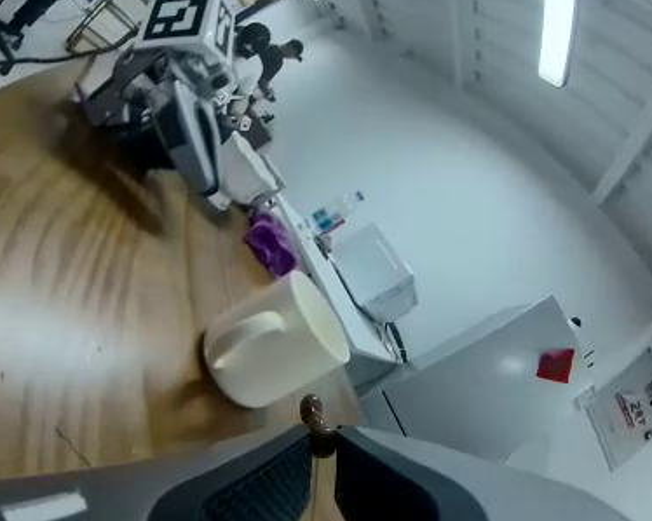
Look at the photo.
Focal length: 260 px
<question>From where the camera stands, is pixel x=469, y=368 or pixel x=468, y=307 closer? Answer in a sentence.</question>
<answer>For pixel x=469, y=368 versus pixel x=468, y=307, closer to the camera is pixel x=469, y=368.</answer>
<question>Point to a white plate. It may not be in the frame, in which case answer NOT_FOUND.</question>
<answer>NOT_FOUND</answer>
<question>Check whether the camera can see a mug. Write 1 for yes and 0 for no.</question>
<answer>1</answer>
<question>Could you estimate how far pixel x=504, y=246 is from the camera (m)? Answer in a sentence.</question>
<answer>Seen from the camera, pixel x=504, y=246 lies at a depth of 1.62 m.</answer>
